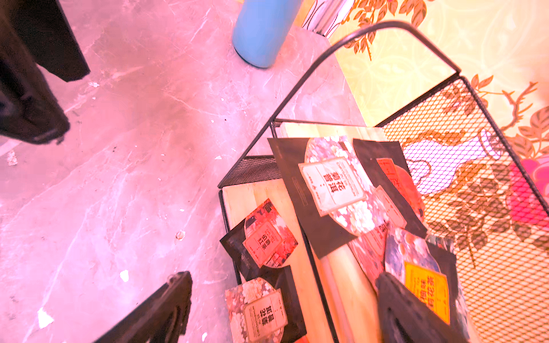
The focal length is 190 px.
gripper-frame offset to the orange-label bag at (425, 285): right 113mm, down 55mm and forward 38mm
